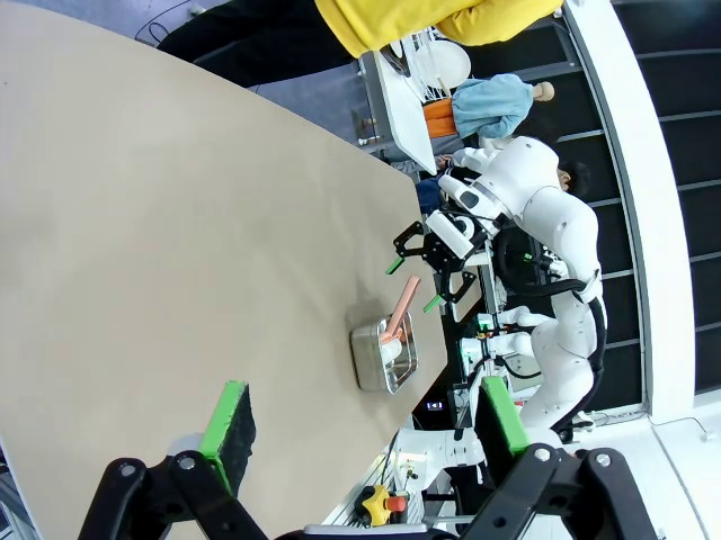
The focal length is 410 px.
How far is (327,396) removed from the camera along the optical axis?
22.00 inches

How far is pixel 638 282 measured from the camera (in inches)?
145.35

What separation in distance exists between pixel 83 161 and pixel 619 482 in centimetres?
37.7

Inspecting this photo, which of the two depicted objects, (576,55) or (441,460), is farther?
(576,55)

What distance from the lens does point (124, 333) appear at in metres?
0.29

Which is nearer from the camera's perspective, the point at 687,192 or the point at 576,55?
the point at 687,192

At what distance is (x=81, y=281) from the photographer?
26.1 cm

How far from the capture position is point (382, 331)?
65.8 cm

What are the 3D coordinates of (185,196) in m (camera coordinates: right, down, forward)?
(-0.174, -0.080, 0.378)

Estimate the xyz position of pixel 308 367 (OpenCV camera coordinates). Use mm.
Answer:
(-68, 121, 530)

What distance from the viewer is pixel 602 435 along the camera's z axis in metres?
3.84

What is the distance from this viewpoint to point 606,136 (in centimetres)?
376.4

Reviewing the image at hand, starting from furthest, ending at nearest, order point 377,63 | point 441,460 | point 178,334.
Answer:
point 377,63
point 441,460
point 178,334

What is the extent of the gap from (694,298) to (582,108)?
2.43 meters

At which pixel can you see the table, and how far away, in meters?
[170,225], 0.356 meters

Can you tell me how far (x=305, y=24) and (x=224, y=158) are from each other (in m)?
0.67

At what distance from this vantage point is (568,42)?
12.330 feet

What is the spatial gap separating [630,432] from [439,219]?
4619mm
